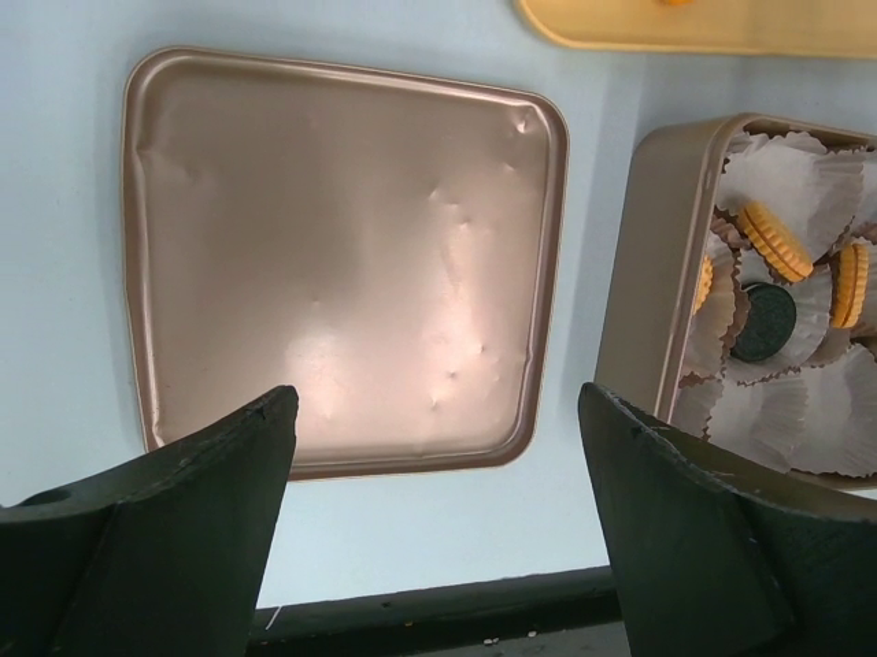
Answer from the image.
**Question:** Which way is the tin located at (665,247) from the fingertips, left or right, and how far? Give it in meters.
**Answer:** 0.105 m right

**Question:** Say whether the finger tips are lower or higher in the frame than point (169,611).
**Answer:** higher

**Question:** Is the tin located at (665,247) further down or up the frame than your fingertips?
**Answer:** up

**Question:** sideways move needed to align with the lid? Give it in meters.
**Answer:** 0.049 m left

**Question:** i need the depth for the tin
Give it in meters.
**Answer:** 0.247 m

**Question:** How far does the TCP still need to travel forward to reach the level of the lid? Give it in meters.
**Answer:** 0.101 m

